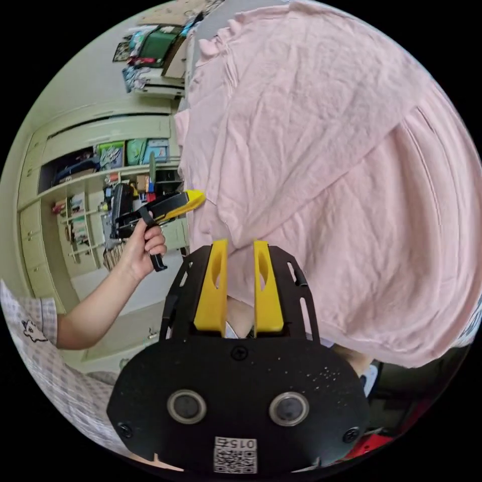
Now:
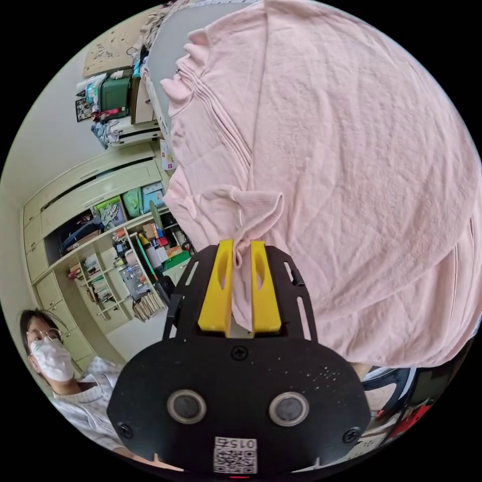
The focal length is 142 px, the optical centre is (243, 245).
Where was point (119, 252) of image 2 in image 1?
[106, 197]
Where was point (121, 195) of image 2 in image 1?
[126, 141]
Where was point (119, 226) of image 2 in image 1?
[114, 170]
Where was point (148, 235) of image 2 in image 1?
[139, 186]
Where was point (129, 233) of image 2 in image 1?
[122, 179]
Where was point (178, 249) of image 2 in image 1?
hidden
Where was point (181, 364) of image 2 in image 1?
on the gripper
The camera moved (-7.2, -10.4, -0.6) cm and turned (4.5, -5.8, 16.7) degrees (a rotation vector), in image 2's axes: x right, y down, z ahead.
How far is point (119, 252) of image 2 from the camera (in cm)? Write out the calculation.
Match in image 1: (106, 197)
Lens distortion: too large to triangulate
Depth ≈ 154.0 cm
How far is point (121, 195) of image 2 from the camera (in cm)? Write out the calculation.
Match in image 1: (126, 141)
Lens distortion: too large to triangulate
Depth ≈ 138.5 cm
